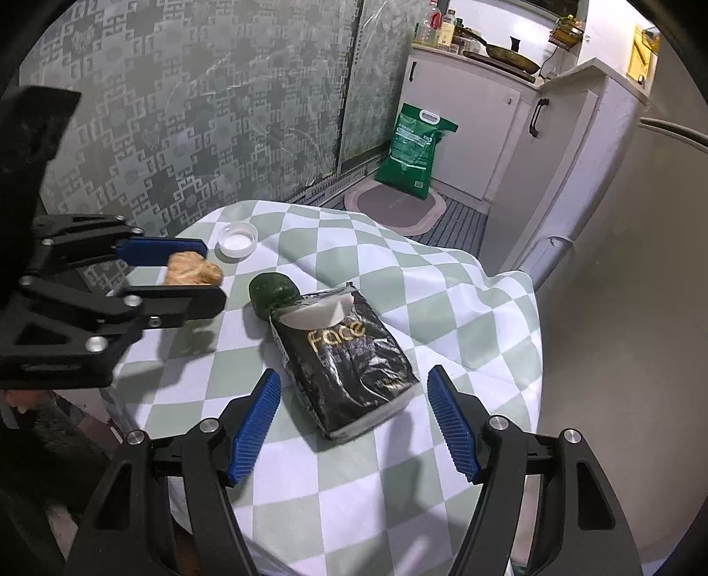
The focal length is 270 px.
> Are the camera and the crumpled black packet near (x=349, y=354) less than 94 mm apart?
nope
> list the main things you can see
black packet, round green item, small white cap, checked tablecloth, green bag, frying pan, cabinets, gripper arms
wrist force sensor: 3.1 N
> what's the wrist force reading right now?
3.1 N
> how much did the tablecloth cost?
Can't tell its price from a photo.
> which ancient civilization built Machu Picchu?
the Inca
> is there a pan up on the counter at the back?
Yes, there's a pan on the counter.
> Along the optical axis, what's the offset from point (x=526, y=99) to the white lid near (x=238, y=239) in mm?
-538
